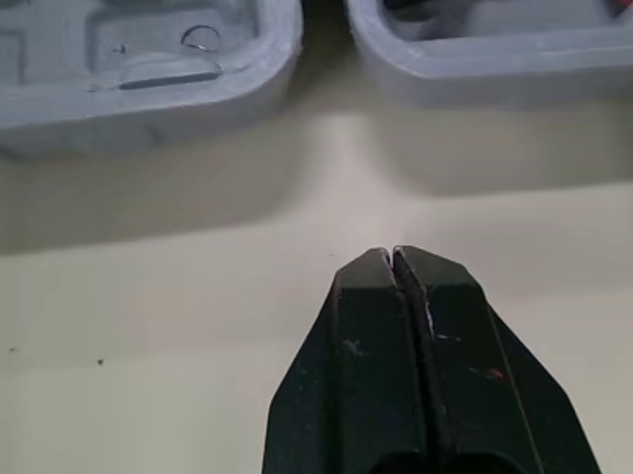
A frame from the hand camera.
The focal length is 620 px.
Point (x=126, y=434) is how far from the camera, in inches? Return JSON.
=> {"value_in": 3.9}
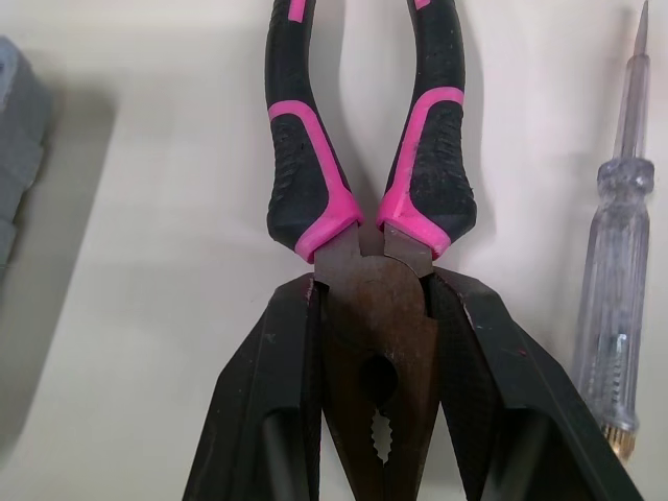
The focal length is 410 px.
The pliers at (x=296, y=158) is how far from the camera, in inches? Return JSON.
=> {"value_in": 3.9}
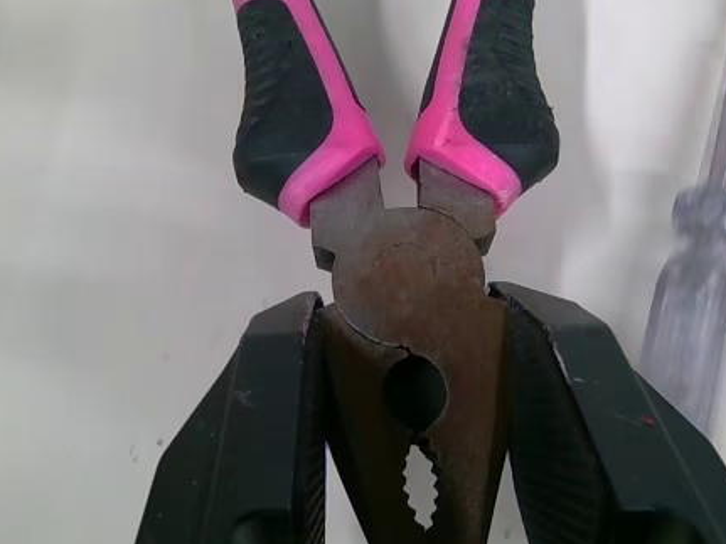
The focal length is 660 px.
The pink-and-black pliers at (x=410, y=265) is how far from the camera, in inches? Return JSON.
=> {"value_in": 3.5}
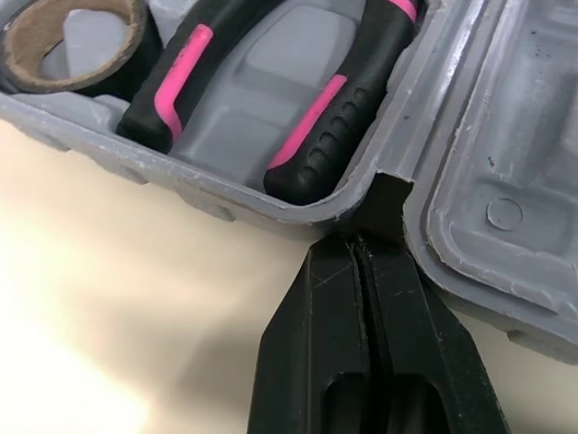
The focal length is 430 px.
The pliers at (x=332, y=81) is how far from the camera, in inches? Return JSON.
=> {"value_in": 3.9}
